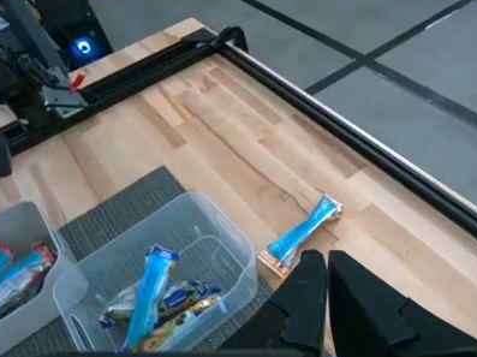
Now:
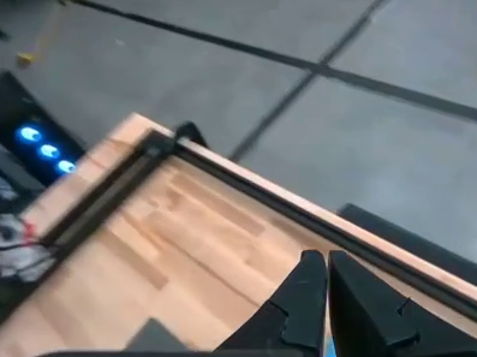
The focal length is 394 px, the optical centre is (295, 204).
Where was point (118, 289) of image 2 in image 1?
[139, 140]
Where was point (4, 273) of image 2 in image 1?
[45, 103]
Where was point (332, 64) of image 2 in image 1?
[378, 58]
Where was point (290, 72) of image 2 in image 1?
[337, 57]
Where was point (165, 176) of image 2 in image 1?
[204, 67]
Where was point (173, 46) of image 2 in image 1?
[233, 9]
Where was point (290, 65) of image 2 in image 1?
[338, 51]
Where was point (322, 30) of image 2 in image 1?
[377, 27]
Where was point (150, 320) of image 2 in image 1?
[161, 168]
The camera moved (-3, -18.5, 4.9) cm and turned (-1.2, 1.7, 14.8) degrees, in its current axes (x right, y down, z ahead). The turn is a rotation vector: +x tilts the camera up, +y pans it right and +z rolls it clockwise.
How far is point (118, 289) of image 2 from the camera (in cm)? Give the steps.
In image 1: (139, 140)
Lens distortion: small
Corrected for the turn = (139, 140) rotated by (1.2, -1.7, -14.8) degrees = (113, 175)
Parallax in y = 175 - 289 = -114 px
Pixels from centre = 175 - 204 = -29 px
Depth = (focal length · move down - pixels from centre · move ahead) / parallax = (394 · (-18.5) - (-29) · 4.9) / (-114) = (-7289 - (-142.1)) / (-114) = -7146.9 / (-114) = 62.7 cm
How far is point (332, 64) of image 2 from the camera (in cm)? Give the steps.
In image 1: (378, 58)
Lens distortion: small
Corrected for the turn = (378, 58) rotated by (1.2, -1.7, -14.8) degrees = (325, 34)
Parallax in y = 34 - 64 = -30 px
Pixels from centre = 34 - 204 = -170 px
Depth = (focal length · move down - pixels from centre · move ahead) / parallax = (394 · (-18.5) - (-170) · 4.9) / (-30) = (-7289 - (-833)) / (-30) = -6456 / (-30) = 215.2 cm
